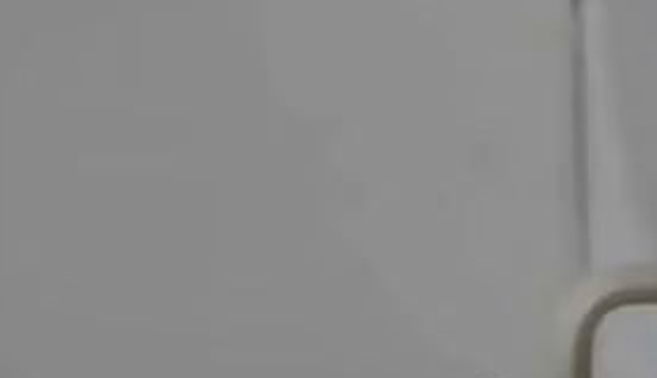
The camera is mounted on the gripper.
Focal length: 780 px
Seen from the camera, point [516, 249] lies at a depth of 54 cm.
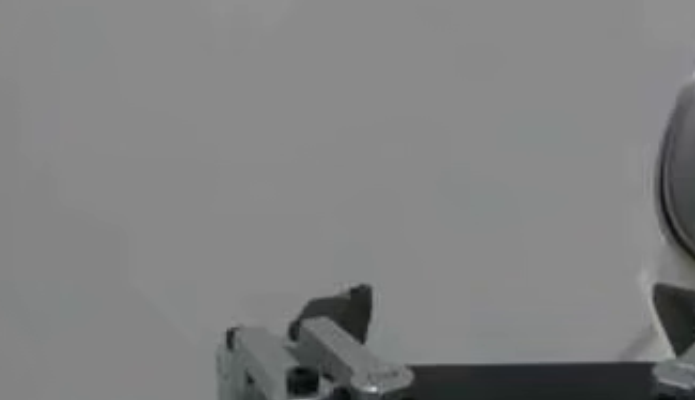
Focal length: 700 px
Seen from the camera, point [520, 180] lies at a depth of 60 cm.
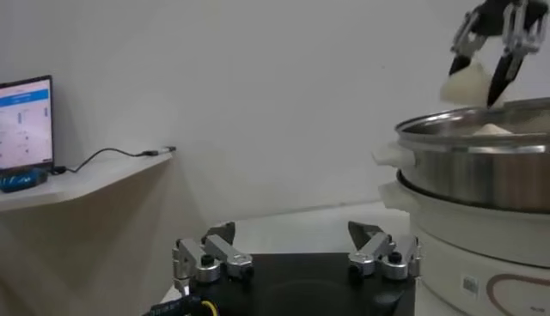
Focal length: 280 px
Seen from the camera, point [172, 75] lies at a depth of 71 cm.
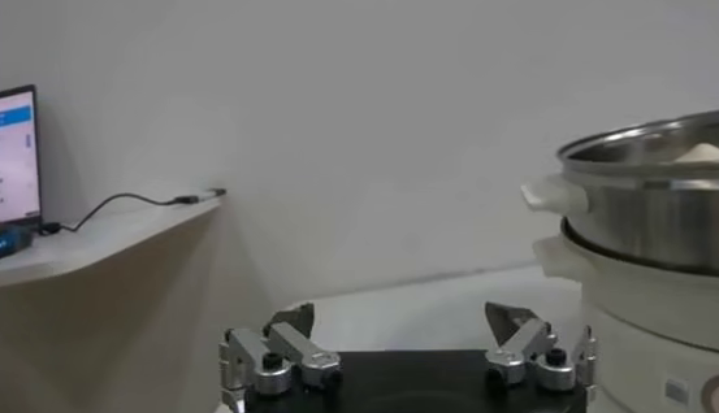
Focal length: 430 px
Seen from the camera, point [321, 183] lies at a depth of 73 cm.
